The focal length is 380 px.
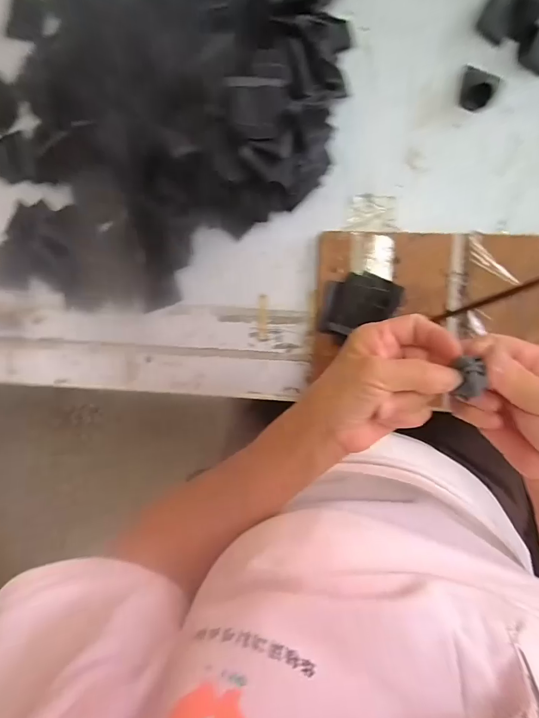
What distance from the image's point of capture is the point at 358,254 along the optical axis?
0.39m

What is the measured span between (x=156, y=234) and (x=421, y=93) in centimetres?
31.0

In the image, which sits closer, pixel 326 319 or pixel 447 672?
pixel 447 672

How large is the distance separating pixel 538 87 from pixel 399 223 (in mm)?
191

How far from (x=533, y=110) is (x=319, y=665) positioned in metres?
0.51

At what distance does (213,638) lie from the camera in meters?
0.16

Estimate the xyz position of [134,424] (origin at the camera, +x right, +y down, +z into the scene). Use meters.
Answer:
(-0.439, 0.211, 1.230)

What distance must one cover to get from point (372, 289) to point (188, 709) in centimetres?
33.9

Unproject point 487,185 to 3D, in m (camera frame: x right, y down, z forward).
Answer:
(0.225, -0.179, 0.392)

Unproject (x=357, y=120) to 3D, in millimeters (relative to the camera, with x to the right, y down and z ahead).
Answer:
(91, -248, 394)

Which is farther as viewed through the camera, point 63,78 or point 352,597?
point 63,78

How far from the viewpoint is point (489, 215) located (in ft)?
1.31

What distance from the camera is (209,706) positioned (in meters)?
0.14

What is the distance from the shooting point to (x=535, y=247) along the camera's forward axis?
14.90 inches

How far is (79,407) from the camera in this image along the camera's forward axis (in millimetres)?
1273

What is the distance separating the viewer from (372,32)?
0.40 metres

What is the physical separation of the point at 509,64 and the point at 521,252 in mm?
194

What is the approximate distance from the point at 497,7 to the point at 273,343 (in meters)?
0.40

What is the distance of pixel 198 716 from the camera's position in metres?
0.14

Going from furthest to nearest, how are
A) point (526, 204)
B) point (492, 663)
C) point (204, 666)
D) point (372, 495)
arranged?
point (526, 204) > point (372, 495) > point (492, 663) > point (204, 666)

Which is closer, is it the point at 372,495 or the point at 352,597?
the point at 352,597

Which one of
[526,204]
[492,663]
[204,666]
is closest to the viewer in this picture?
[204,666]

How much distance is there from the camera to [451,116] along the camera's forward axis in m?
0.39
